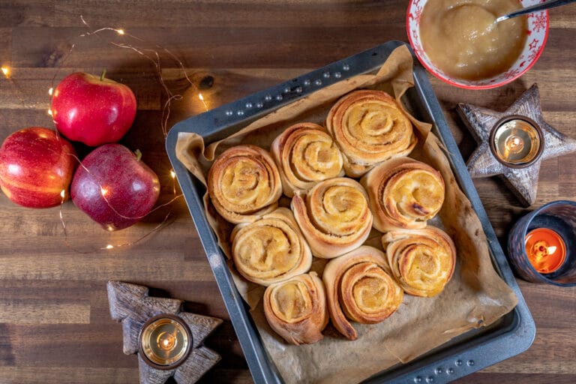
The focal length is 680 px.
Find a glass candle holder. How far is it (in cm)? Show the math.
Pixel: (165, 341)
Endpoints: (158, 368), (172, 315)
Apparent span = √((172 − 158)² + (368 − 315)²) = 55 px
Actual span ≈ 5.1 cm
Distance from the camera = focal length × actual span / apparent span = 680 × 5.1 / 55 = 63.1 cm
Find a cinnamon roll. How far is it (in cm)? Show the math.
Pixel: (360, 289)
Endpoints: (353, 339), (366, 245)
Apparent span = √((366 − 353)² + (339 − 245)²) = 95 px
Actual span ≈ 8.1 cm
Distance from the camera = focal length × actual span / apparent span = 680 × 8.1 / 95 = 58.0 cm
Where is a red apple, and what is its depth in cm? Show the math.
Pixel: (115, 187)
Endpoints: (77, 169), (153, 205)
Apparent span = √((153 − 77)² + (205 − 169)²) = 84 px
Actual span ≈ 7.7 cm
Distance from the camera = focal length × actual span / apparent span = 680 × 7.7 / 84 = 62.3 cm
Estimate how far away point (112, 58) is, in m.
0.668
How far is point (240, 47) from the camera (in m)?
0.666
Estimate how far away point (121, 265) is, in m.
0.655
